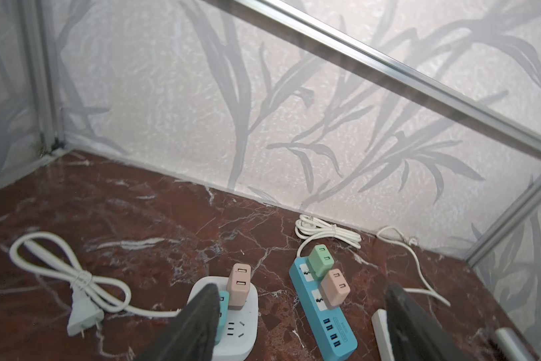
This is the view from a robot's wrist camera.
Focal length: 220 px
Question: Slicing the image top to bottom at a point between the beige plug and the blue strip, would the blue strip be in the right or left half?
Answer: right

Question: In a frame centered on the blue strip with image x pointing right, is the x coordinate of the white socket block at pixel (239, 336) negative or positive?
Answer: negative

